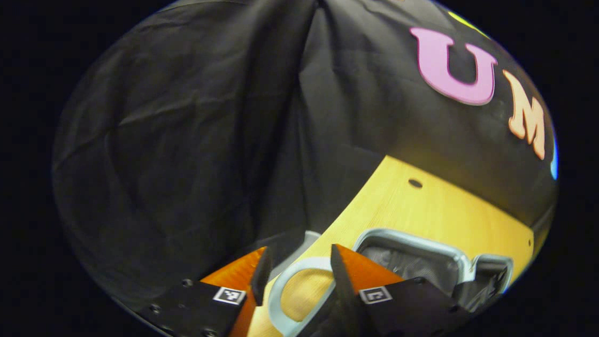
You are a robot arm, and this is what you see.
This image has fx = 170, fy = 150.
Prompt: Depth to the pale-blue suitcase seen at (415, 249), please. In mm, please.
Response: The pale-blue suitcase seen at (415, 249) sits about 192 millimeters away.

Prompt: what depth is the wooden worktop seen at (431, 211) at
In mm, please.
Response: 331 millimeters, roughly.

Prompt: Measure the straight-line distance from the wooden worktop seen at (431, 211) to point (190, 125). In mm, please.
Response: roughly 651 millimeters

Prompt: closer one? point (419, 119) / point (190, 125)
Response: Point (190, 125) is nearer.

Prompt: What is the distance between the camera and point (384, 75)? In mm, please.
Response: That's 445 millimeters.

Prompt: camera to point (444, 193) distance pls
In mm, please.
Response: 396 millimeters.

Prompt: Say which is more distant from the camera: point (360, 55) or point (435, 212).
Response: I'd go with point (360, 55).

